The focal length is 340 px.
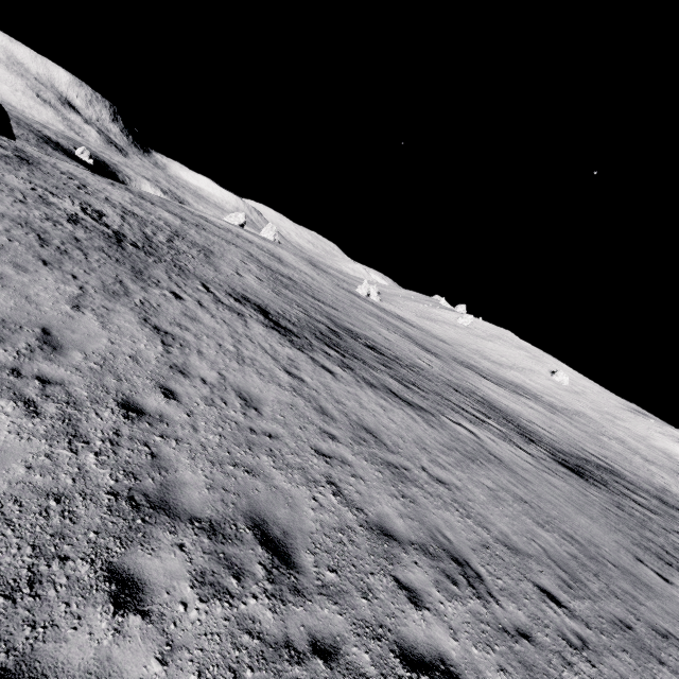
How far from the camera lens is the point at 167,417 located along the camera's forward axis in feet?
20.9

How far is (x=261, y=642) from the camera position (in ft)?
12.2

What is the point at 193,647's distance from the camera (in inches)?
133

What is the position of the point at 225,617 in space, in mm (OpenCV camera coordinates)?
(-1268, 3095, 3773)

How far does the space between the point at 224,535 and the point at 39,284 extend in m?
8.16

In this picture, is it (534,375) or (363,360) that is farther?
(534,375)

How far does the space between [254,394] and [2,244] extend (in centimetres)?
822

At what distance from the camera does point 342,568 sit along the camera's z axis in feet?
17.1

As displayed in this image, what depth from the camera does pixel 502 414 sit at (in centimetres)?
2680

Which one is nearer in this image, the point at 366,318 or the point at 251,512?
the point at 251,512

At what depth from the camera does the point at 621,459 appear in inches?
1447

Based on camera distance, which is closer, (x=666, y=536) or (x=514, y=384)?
(x=666, y=536)

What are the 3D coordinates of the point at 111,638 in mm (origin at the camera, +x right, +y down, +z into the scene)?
(-2108, 2766, 3145)

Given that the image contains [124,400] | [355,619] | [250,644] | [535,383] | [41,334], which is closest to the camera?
[250,644]

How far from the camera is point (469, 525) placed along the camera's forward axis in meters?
8.32

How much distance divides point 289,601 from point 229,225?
229ft

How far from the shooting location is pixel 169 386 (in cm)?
733

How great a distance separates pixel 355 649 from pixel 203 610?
1948 mm

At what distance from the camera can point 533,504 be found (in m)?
11.9

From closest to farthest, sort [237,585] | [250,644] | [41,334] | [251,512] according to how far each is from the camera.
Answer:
[250,644] → [237,585] → [251,512] → [41,334]

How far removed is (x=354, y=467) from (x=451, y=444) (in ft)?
22.4

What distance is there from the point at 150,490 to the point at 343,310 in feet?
109

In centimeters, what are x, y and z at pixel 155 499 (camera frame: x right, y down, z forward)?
(-254, 220, 468)
